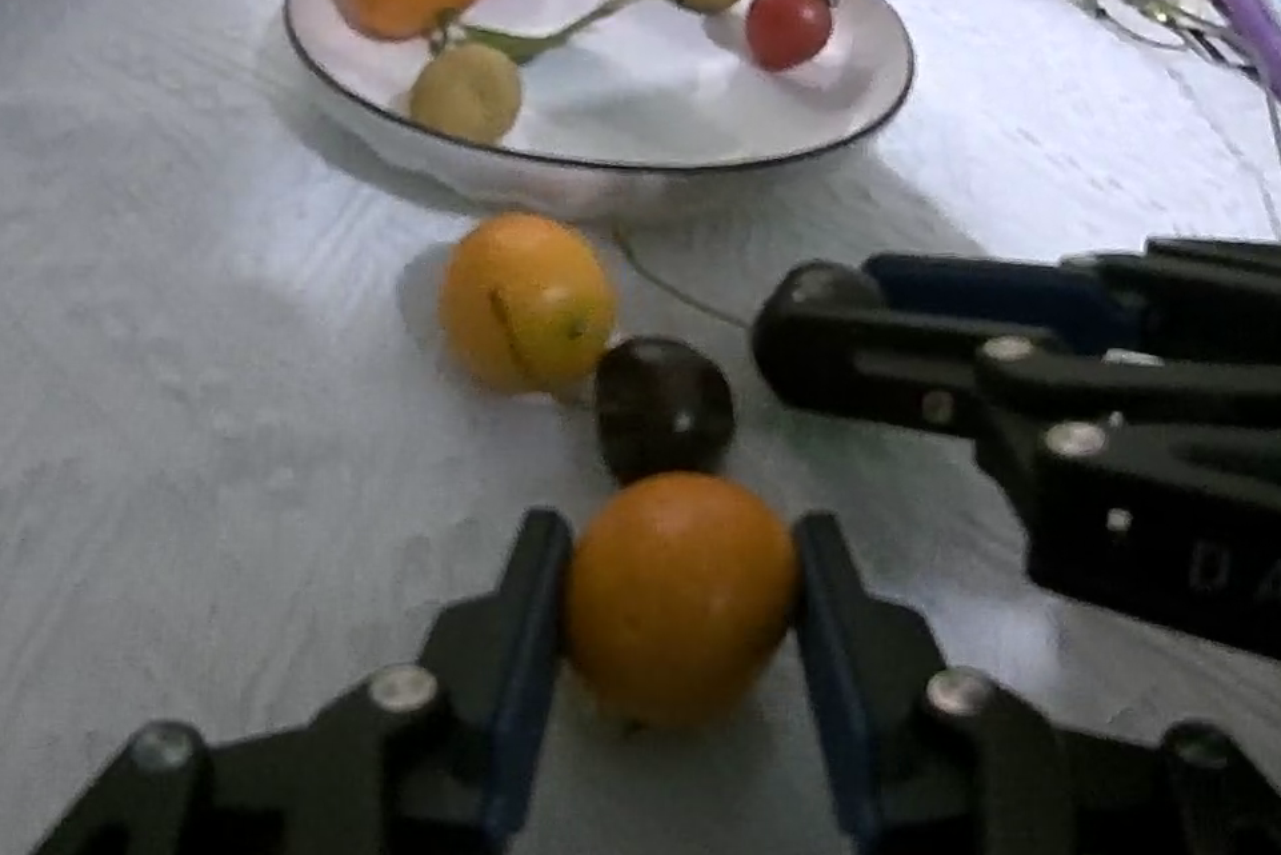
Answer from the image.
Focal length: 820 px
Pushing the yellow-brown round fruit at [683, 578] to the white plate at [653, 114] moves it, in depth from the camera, farther
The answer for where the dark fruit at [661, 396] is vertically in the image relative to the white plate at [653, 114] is down.
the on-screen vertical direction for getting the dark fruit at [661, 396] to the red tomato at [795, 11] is up
